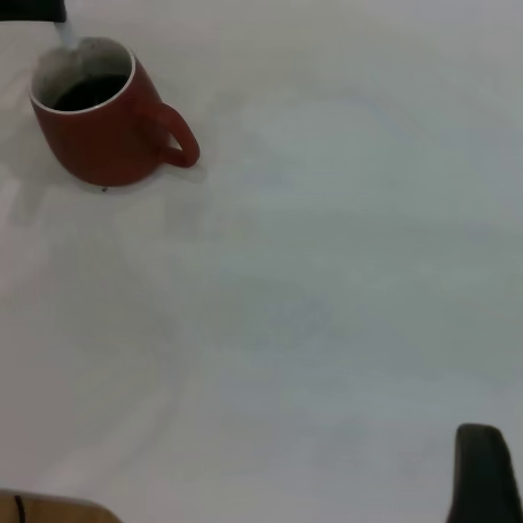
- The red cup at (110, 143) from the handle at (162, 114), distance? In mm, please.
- Roughly 46 mm.
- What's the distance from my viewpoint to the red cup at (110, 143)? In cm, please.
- 54 cm.
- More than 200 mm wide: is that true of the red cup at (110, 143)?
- No.
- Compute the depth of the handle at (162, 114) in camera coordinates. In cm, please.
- Approximately 53 cm.
